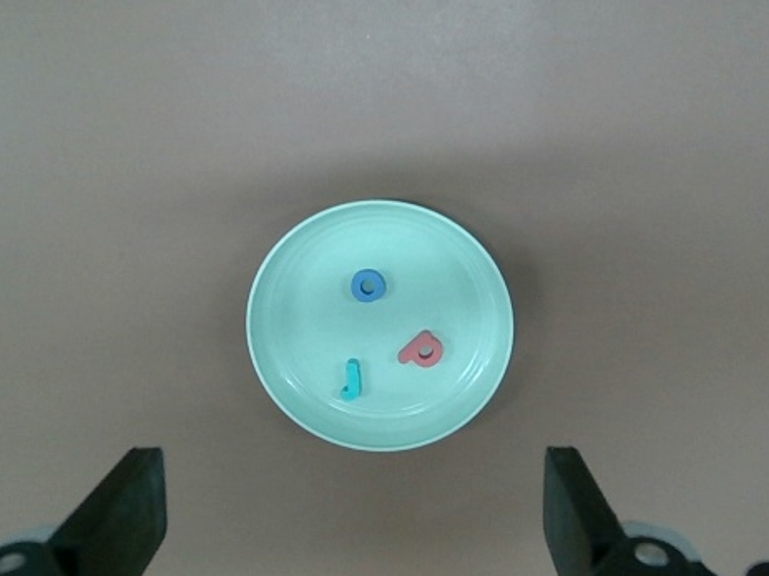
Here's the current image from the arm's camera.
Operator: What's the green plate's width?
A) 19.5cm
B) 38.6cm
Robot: A)
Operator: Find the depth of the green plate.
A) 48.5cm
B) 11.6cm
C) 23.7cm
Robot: A)
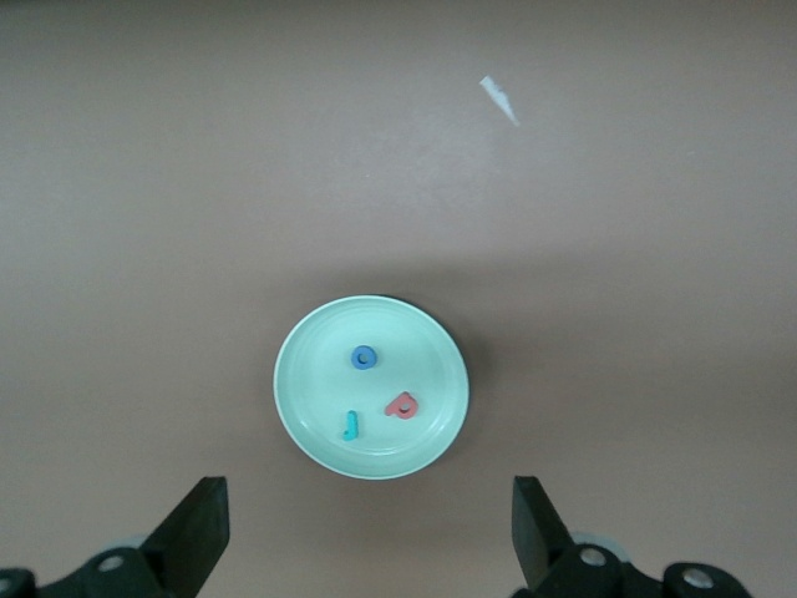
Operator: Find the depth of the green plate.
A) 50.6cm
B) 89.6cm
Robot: A)
